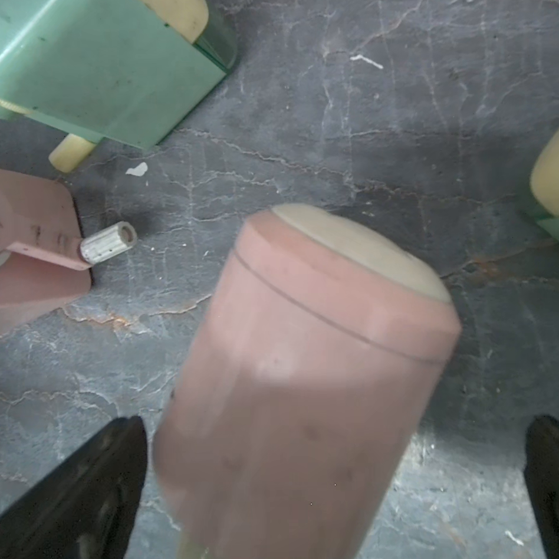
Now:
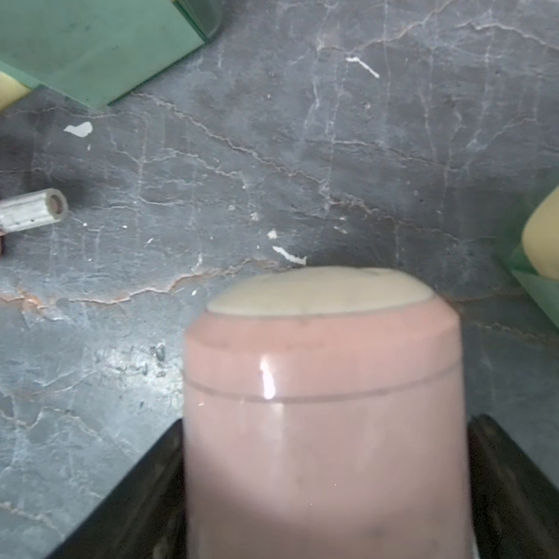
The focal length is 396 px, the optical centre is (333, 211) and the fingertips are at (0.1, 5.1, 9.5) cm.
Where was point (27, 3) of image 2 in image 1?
[81, 72]
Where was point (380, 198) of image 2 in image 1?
[401, 177]
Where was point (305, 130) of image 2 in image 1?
[323, 130]
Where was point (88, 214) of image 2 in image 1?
[153, 240]
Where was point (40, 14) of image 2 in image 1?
[92, 78]
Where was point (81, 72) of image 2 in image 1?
[130, 119]
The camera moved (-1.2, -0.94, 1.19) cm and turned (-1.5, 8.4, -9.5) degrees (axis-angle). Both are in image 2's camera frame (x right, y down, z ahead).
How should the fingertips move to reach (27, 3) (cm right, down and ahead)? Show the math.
Same point in image 1: (81, 72)
Lens distortion: small
With the camera's turn undone = (81, 72) rotated by (1.5, -8.4, 9.5) degrees = (19, -6)
Shift in y = -6 - 3 = -9 px, too small to triangulate
Depth ≈ 10.1 cm
Right of the camera ≈ -7.8 cm
Down from the camera ≈ -5.0 cm
Offset = (right, down, depth) - fingertips = (-7.8, -5.0, 10.1) - (0.1, 5.1, 9.5) = (-7.9, -10.1, 0.6) cm
If I closed now, would that point be between the fingertips? no
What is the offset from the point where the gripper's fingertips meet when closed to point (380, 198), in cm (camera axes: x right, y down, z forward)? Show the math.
Same point in image 1: (401, 177)
Lens distortion: small
With the camera's turn undone = (401, 177) rotated by (1.5, -8.4, 9.5) degrees = (348, 174)
Shift in x = 348 - 380 = -32 px
Pixels from centre = 348 - 333 = 15 px
Depth = (focal length · move right - pixels from centre · move ahead) / shift = (396 · (-1.2) - 15 · 1.19) / (-32) = (-475.2 - 17.85) / (-32) = -493.05 / (-32) = 15.4 cm
Right of the camera = (x - centre x) · depth / focal length = (380 - 333) · 15.4 / 396 = 1.8 cm
Down from the camera = (y - centre y) · depth / focal length = (198 - 211) · 15.4 / 396 = -0.5 cm
Offset = (right, down, depth) - fingertips = (1.8, -0.5, 15.4) - (0.1, 5.1, 9.5) = (1.7, -5.6, 5.9) cm
If I closed now, would that point be between the fingertips? no
